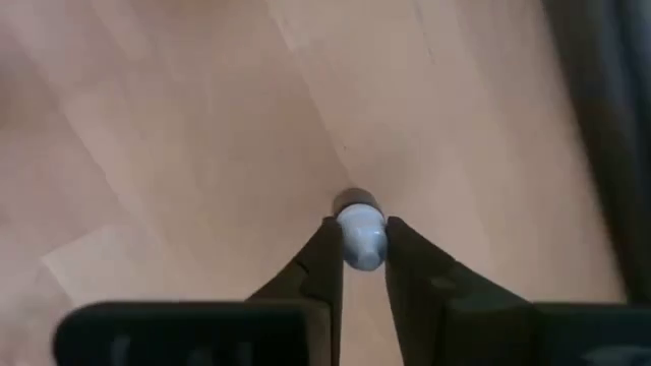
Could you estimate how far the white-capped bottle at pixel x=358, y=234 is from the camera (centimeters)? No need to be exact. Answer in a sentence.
From where the picture was taken, the white-capped bottle at pixel x=358, y=234 is about 10 cm away.
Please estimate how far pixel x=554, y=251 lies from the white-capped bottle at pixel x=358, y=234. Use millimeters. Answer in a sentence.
The white-capped bottle at pixel x=358, y=234 lies at a distance from pixel x=554, y=251 of about 119 mm.
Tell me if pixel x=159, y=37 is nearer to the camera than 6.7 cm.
No.
